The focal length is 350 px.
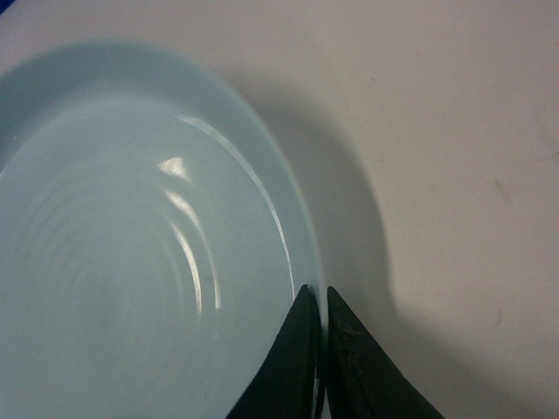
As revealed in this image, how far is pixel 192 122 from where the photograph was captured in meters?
0.117

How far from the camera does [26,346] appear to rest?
13.1 centimetres

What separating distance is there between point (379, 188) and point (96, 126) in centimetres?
10.4

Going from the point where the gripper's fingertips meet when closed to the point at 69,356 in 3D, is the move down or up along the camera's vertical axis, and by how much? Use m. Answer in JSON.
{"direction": "down", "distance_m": 0.029}

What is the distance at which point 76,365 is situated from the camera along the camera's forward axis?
127 millimetres

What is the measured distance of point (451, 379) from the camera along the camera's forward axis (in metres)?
0.091

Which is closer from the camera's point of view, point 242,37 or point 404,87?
point 404,87

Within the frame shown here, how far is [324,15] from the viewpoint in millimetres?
120

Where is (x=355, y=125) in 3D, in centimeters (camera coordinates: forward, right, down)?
(10.9, 2.2, -2.9)

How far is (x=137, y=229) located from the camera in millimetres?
120

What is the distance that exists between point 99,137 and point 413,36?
114 millimetres

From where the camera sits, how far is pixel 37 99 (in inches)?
5.19

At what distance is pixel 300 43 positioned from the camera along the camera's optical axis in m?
0.120

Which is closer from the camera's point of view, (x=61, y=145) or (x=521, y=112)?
(x=521, y=112)

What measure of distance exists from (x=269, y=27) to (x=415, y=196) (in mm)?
82

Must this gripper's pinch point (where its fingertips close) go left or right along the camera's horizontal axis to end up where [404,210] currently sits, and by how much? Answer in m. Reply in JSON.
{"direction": "right", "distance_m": 0.025}

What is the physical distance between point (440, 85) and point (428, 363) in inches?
3.10

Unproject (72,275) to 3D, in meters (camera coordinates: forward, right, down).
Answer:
(0.129, -0.079, 0.022)

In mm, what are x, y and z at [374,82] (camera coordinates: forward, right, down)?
(109, 28, -42)

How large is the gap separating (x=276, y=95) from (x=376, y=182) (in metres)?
0.048

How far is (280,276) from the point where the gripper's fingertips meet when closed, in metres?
0.012

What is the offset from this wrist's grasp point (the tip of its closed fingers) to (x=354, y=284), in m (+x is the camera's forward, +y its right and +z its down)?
(0.001, 0.011, -0.003)

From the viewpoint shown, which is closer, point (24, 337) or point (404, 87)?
point (404, 87)

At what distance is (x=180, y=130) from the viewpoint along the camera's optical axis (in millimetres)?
118
